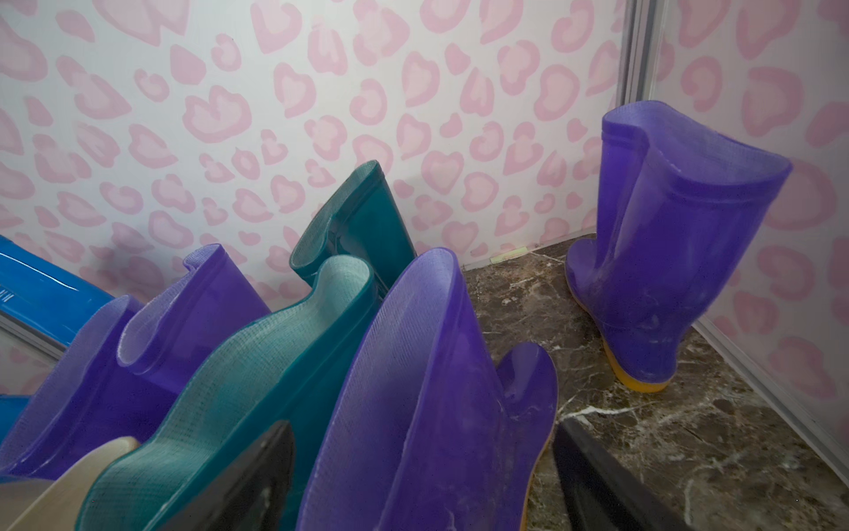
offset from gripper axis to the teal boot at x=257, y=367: Left 8.9 centimeters, then down 2.9 centimeters
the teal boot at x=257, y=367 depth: 16.0 centimeters
